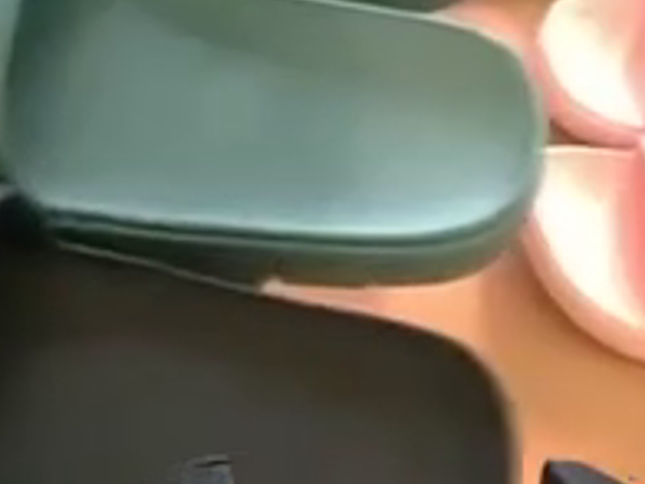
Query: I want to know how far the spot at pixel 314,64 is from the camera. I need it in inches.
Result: 11.7
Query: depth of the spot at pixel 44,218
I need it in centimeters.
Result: 26.1
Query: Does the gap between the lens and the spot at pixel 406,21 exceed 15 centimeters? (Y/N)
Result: Y
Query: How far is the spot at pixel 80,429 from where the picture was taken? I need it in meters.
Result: 0.240
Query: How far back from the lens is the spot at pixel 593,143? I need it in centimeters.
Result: 51.8
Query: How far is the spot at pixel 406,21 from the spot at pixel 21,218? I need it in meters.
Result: 0.126
